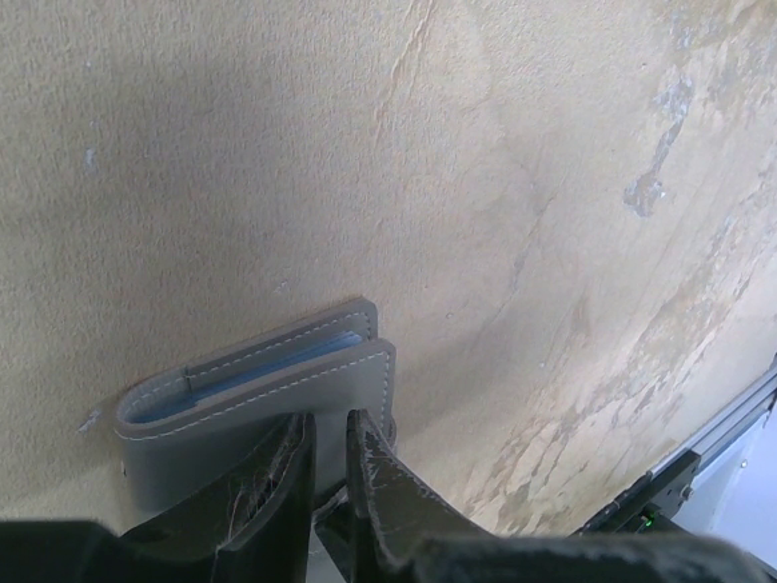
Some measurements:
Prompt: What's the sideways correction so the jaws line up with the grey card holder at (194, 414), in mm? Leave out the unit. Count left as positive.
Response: 30

